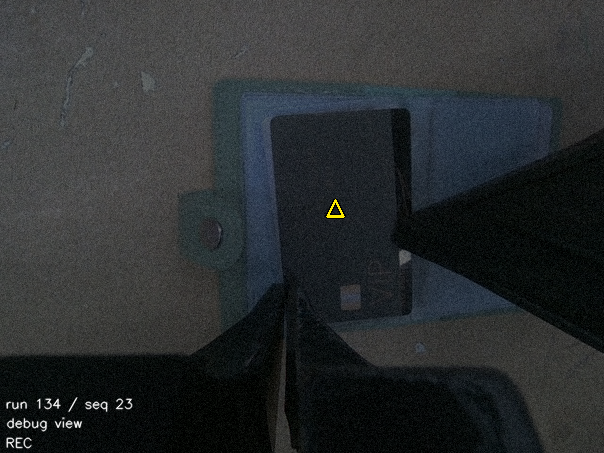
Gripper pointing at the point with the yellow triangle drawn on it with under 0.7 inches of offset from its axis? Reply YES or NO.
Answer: NO
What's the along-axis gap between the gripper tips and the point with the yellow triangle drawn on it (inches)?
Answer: 1.0 inches
